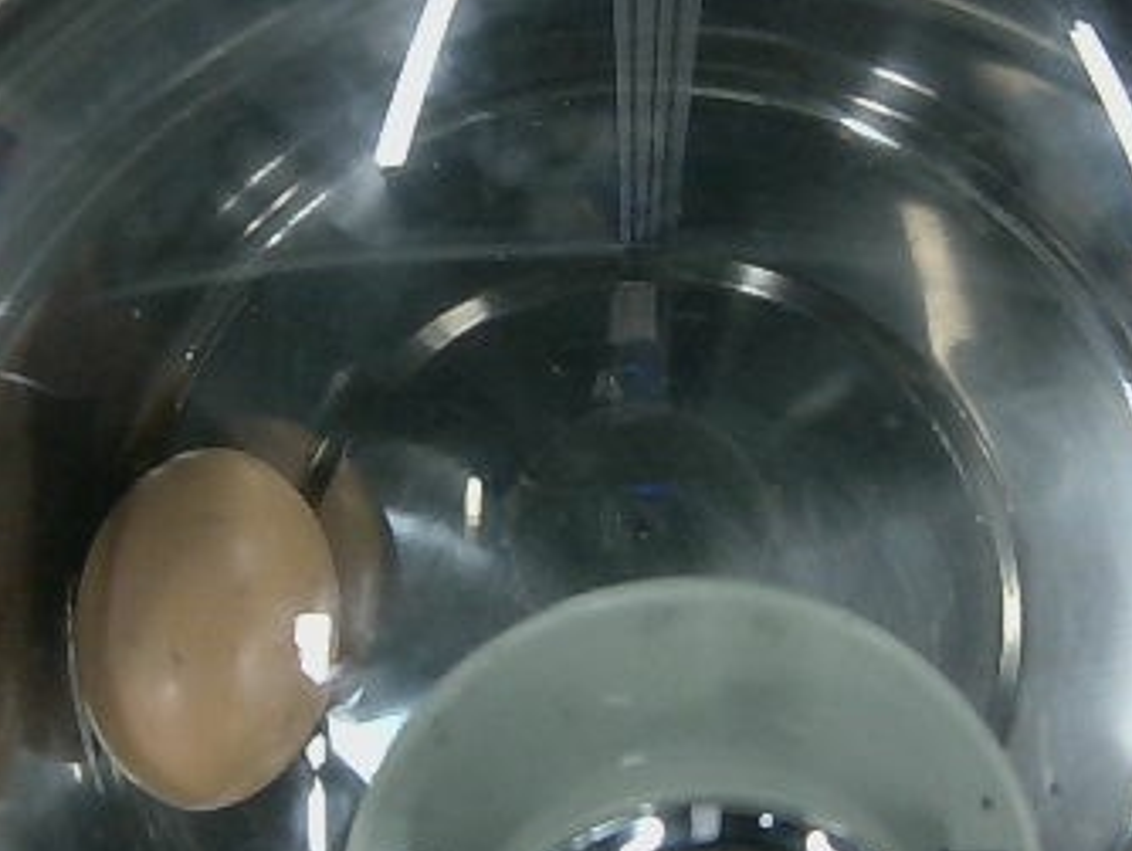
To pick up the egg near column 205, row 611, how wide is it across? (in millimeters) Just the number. 42
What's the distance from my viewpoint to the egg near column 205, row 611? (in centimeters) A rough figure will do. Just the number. 25
